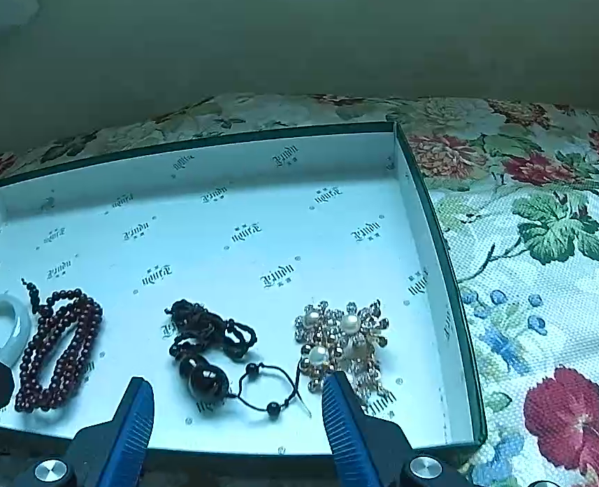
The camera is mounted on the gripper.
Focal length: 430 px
> What's the depth of the spot at 175,19 in this frame (millimetres)?
~419 millimetres
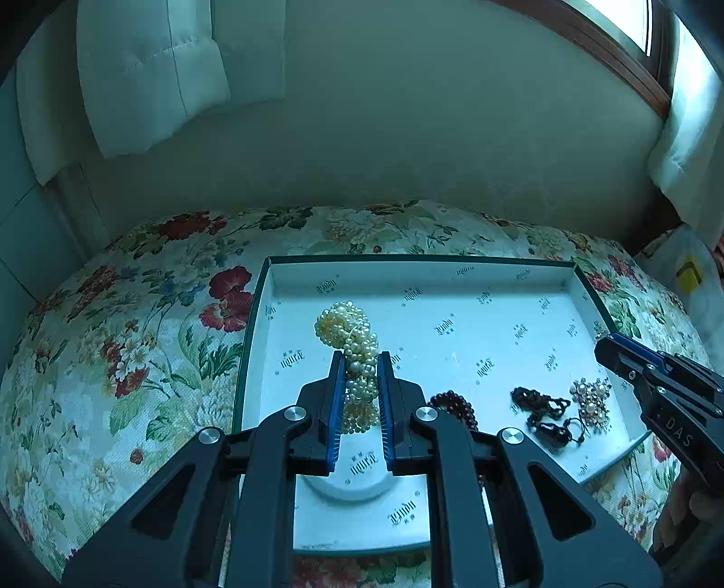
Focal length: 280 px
> What's the depth of the spot at 540,156 in this frame (millimetres)?
~373 millimetres
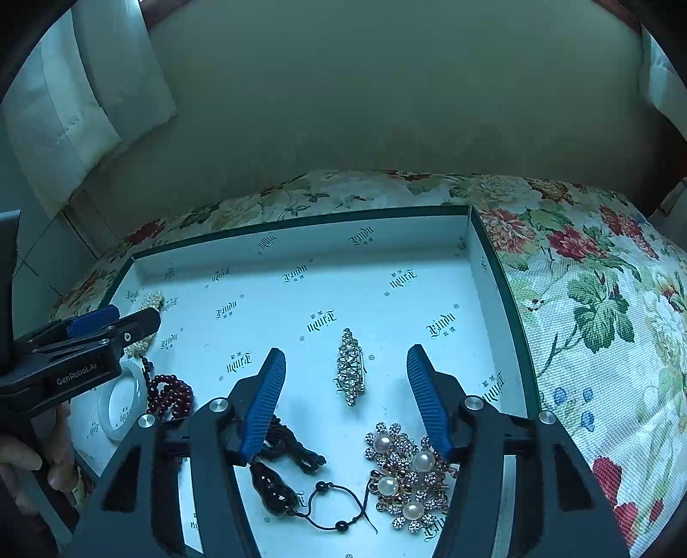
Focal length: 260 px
> What's the depth of the spot at 560,326 in this frame (millimetres)?
~124 millimetres
